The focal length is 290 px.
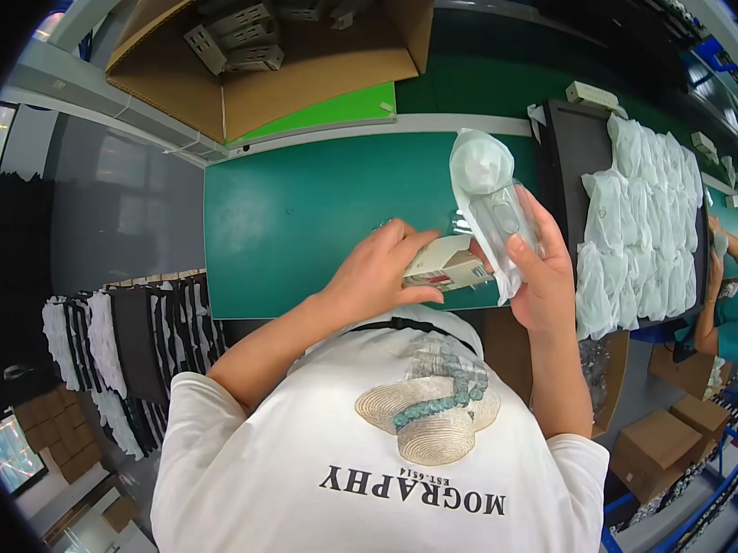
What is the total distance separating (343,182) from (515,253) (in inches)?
15.13

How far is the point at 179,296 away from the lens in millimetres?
918

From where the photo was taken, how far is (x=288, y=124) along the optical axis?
18.96 inches

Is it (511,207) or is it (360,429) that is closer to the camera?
(360,429)

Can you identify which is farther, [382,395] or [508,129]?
[508,129]

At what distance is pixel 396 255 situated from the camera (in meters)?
0.277

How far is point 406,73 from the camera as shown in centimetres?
44.8

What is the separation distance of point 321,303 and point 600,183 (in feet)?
1.484

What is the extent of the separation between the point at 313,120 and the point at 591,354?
1120 mm

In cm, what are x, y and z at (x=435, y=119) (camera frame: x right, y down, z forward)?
(12.1, -30.2, 47.3)

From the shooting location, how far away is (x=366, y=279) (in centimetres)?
27.3

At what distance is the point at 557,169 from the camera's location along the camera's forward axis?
1.179 ft

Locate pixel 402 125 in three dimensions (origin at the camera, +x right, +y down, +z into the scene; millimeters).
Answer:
(58, -284, 476)

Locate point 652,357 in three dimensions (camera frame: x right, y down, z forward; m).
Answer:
(1.744, 0.503, 1.028)

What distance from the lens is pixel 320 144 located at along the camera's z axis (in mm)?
514

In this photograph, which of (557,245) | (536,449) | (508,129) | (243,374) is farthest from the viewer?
(508,129)

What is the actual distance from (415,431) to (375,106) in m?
0.516

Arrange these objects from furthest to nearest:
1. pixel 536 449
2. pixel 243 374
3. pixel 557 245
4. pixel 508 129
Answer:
pixel 508 129 > pixel 243 374 > pixel 557 245 > pixel 536 449

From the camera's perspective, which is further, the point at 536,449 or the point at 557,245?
the point at 557,245

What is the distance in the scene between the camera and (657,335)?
746 millimetres

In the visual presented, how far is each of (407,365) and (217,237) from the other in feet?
1.633

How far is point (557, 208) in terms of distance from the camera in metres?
0.386

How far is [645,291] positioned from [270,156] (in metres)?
0.787
